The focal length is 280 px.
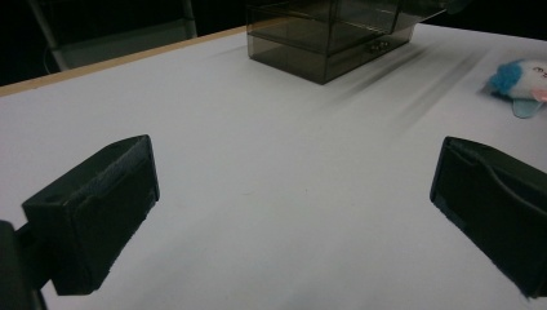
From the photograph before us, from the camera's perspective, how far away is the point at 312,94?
1.029 feet

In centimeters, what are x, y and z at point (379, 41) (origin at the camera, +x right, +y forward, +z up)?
(14.6, 38.2, 15.5)

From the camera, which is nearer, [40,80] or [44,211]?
[44,211]

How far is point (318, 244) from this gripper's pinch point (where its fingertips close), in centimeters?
7.1

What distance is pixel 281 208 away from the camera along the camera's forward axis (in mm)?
183

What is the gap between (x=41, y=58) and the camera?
1.45m

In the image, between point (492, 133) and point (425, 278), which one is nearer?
point (425, 278)

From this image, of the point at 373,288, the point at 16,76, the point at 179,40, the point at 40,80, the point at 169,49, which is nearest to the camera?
the point at 373,288

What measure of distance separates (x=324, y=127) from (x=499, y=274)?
162 millimetres

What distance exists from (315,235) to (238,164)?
0.09 metres

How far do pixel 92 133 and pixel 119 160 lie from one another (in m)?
0.23

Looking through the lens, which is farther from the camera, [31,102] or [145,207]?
[31,102]

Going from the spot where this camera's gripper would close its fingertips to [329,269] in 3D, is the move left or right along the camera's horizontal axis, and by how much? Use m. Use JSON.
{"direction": "right", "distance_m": 0.020}

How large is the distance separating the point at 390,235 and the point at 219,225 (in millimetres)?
102

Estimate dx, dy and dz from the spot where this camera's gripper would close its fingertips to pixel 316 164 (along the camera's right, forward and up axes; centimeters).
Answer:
(2.4, 10.6, -0.5)

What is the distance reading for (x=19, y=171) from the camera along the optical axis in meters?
0.22

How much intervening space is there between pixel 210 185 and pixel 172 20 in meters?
1.87

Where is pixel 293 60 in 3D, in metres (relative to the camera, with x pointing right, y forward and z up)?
(0.024, 0.343, 0.117)

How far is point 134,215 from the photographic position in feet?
0.25

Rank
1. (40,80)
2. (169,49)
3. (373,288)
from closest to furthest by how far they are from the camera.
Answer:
(373,288) < (40,80) < (169,49)

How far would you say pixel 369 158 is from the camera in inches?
8.76

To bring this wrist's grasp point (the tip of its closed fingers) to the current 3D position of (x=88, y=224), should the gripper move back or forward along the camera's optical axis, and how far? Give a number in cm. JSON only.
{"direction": "back", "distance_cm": 5.2}

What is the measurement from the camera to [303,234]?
0.546 ft

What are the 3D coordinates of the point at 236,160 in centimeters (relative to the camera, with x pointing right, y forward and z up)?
(-2.9, 22.4, -0.4)

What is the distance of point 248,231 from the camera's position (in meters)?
0.17

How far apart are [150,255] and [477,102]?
337 millimetres

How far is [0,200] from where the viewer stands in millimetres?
192
